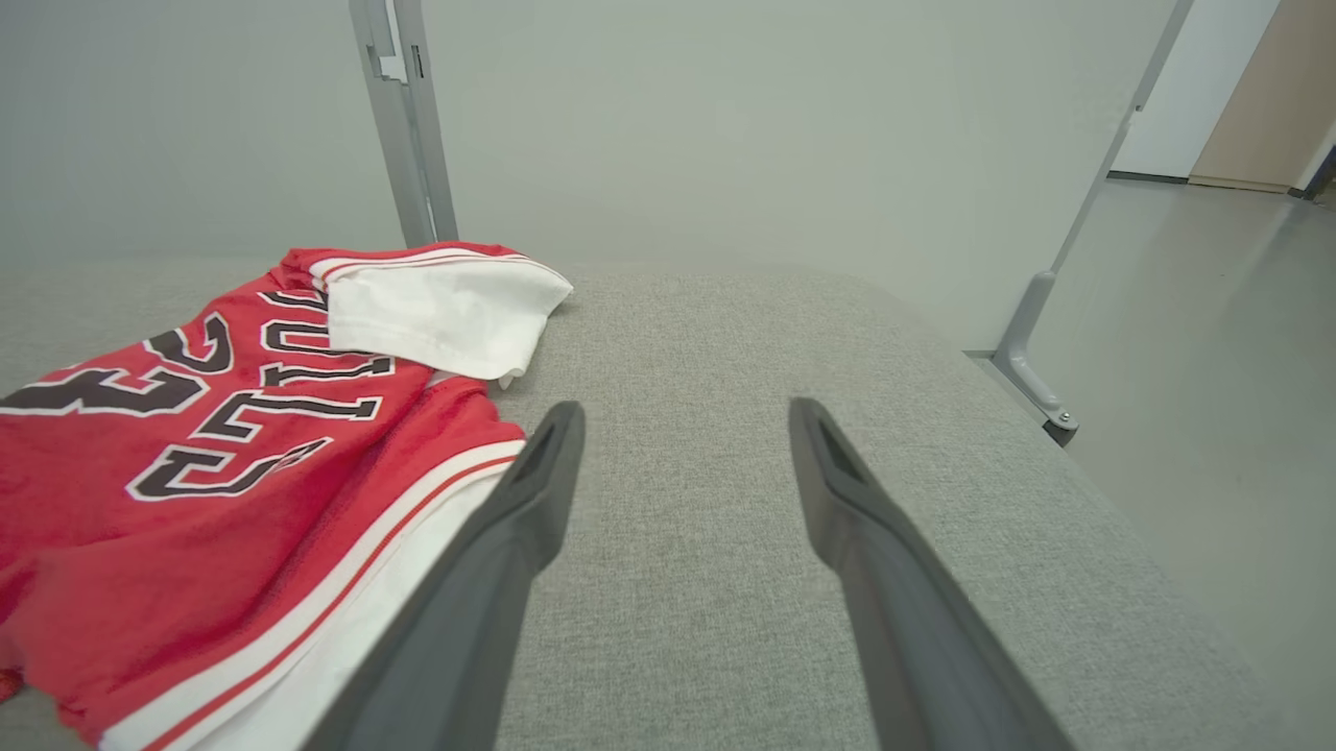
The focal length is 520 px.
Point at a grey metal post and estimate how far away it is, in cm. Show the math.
Position in the image: (402, 114)
Opposite edges: (377, 124), (436, 114)
Span in pixels = sqrt((436 - 377)^2 + (124 - 114)^2) = 60 px
True span: about 7.1 cm
Depth = focal length * true span / span in pixels = 520 * 7.1 / 60 = 61.5 cm
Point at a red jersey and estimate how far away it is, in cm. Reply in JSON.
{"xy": [210, 500], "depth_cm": 18.6}
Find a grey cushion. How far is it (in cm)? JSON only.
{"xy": [730, 334], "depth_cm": 35.6}
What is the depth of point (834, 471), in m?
0.089
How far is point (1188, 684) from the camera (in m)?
0.191
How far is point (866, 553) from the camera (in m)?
0.075
